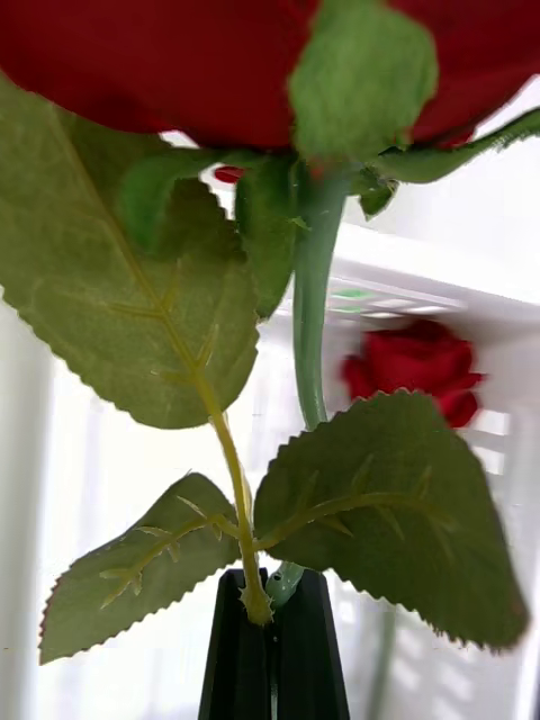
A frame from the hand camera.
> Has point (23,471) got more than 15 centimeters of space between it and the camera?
yes
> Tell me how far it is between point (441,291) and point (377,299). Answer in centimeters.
3.7 centimeters
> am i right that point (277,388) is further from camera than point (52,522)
yes
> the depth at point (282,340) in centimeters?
29.1 centimeters
